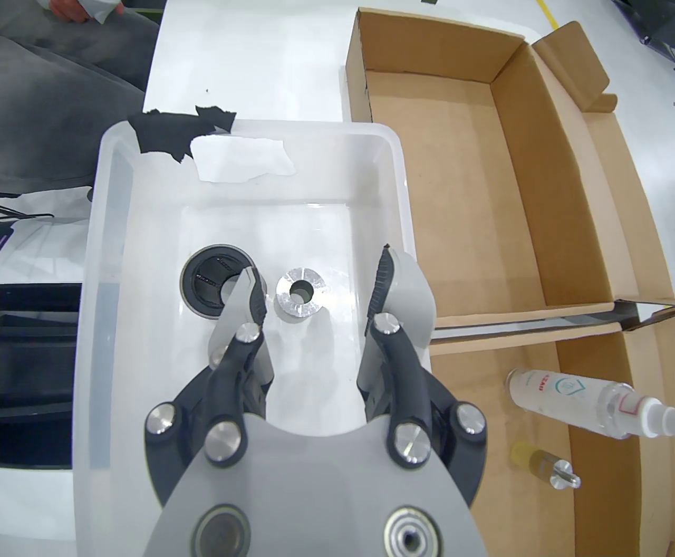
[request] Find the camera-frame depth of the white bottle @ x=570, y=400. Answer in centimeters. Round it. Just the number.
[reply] 18
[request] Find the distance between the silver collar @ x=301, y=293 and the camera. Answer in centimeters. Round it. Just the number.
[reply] 21
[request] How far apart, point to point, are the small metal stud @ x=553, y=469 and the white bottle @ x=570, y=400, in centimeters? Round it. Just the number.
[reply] 6
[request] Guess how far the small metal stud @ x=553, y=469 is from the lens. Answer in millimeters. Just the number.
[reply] 187
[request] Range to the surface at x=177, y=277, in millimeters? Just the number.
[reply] 231
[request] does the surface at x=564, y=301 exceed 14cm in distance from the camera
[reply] yes
